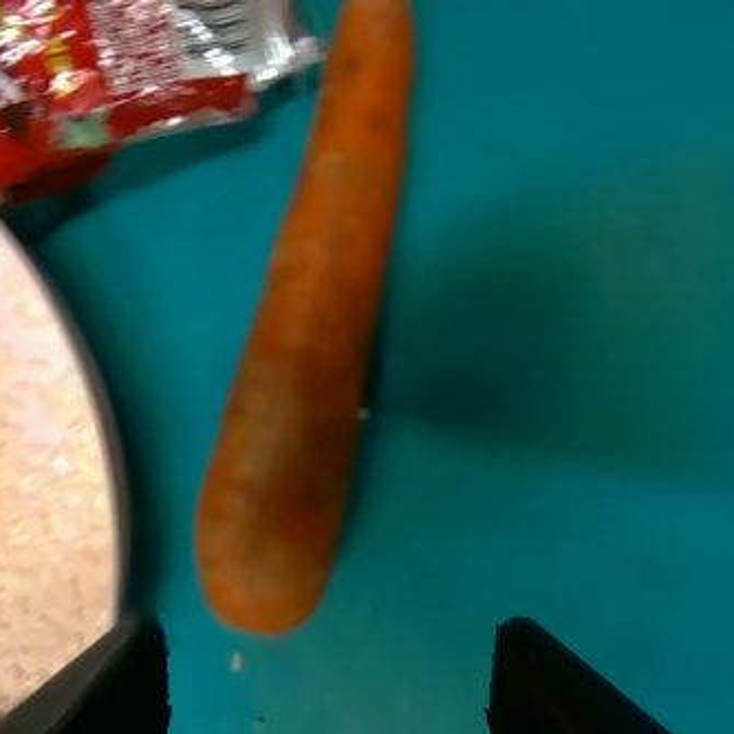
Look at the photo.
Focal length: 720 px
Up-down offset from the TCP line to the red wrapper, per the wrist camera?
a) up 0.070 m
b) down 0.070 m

a)

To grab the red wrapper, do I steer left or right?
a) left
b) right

a)

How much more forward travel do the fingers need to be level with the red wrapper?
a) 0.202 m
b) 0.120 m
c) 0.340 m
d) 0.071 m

d)

